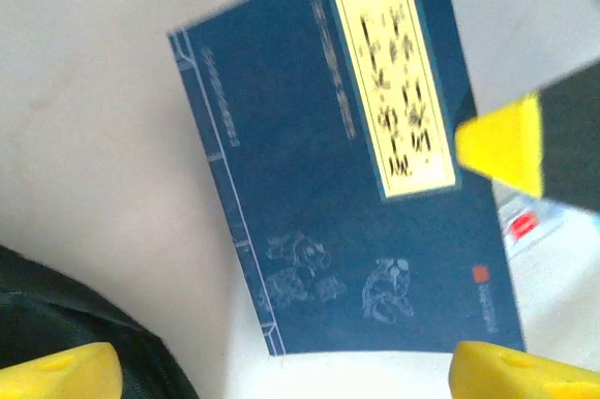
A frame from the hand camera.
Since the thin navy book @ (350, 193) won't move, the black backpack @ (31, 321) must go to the right in the image to meet it.
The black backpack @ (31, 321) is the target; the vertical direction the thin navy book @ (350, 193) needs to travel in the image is down.
